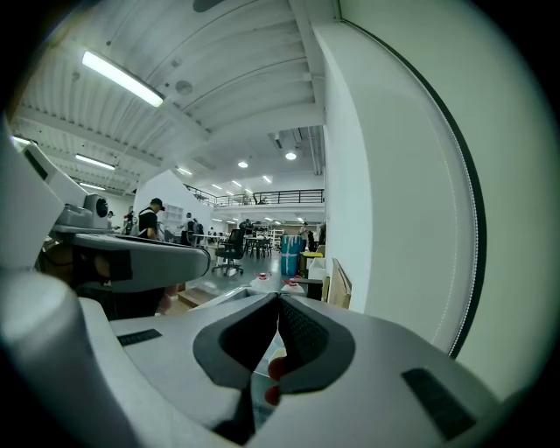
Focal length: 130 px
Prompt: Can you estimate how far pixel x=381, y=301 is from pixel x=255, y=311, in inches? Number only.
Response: 7.4

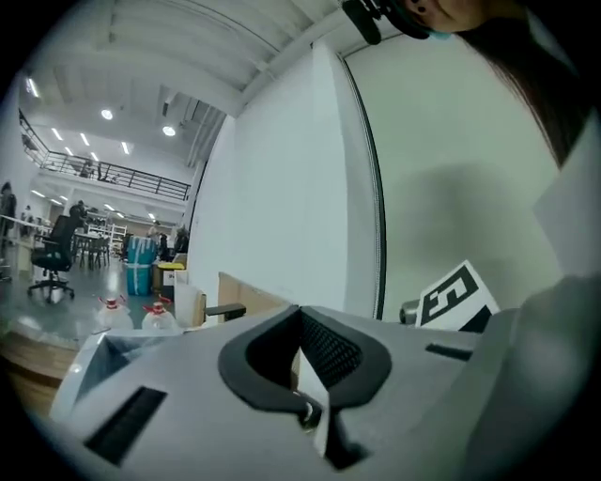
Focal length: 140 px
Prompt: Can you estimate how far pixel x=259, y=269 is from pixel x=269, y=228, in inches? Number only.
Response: 5.3

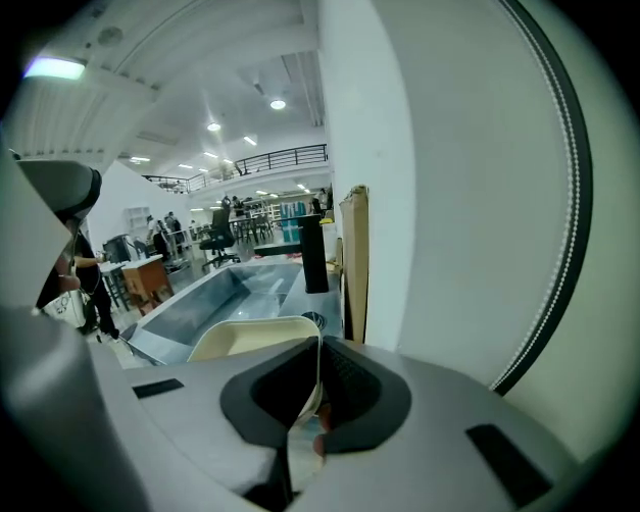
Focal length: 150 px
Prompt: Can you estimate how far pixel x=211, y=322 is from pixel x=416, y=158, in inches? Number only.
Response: 24.6

